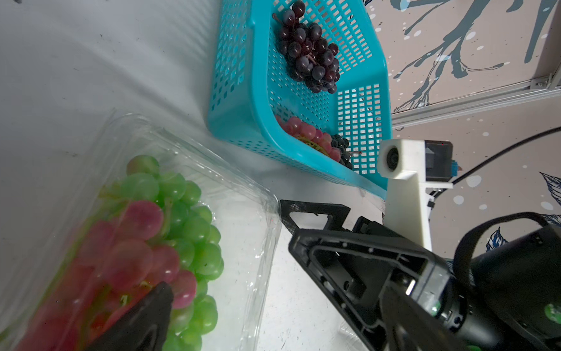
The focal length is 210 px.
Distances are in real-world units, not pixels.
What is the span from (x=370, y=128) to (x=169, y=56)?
351mm

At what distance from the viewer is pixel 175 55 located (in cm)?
18.7

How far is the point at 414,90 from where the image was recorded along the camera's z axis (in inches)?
25.74

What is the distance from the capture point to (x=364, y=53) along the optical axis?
386mm

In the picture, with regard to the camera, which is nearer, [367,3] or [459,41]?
[367,3]

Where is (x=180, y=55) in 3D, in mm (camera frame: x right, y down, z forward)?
(-92, -103, 191)

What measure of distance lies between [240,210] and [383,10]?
18.78 inches

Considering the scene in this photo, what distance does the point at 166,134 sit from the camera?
0.578ft

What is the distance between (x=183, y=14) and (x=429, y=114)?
78.3cm

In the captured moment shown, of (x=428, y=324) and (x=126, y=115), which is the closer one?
(x=428, y=324)

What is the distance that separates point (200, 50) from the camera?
20.8 cm

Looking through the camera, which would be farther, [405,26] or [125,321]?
[405,26]

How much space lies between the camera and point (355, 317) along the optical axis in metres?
0.133

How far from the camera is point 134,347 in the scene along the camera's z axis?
7.2 cm

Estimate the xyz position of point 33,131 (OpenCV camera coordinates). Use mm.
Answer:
(-141, -24, 117)

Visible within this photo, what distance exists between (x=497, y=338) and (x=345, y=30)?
1.237 feet

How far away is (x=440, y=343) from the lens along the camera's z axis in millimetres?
65

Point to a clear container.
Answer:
(261,210)
